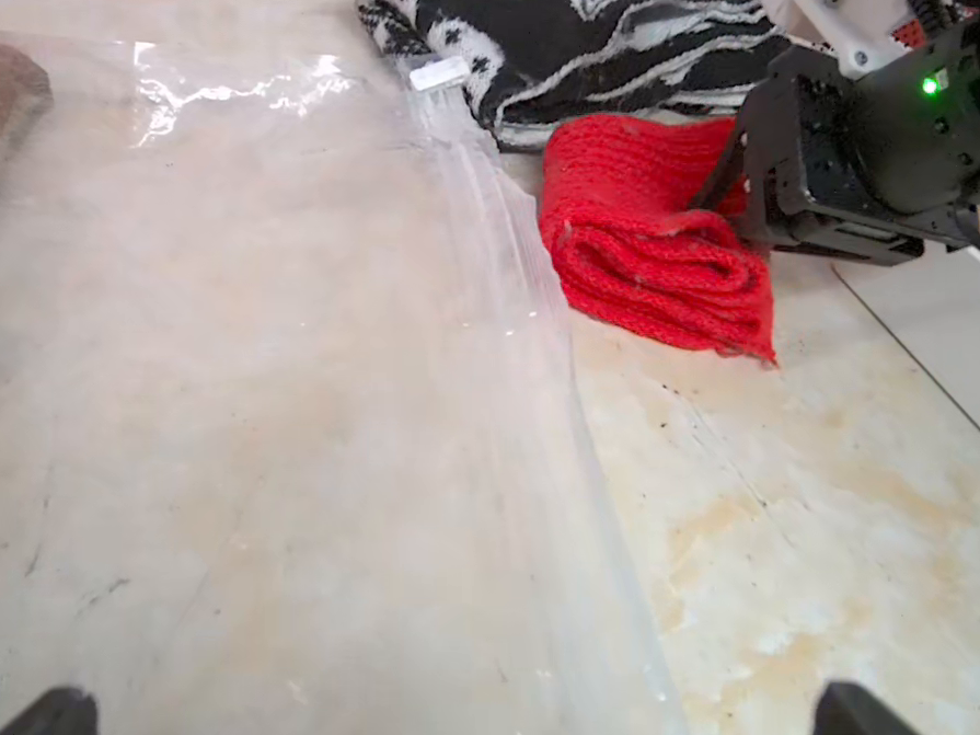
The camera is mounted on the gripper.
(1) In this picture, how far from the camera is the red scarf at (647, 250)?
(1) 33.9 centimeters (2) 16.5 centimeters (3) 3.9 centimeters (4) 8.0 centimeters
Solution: 1
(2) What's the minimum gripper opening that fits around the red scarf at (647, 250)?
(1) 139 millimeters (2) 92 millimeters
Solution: 2
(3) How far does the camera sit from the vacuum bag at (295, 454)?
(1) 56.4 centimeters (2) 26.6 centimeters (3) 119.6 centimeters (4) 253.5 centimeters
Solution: 2
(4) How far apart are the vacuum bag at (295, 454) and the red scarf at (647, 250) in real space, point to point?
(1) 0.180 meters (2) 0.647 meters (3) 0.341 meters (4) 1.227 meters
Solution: 1
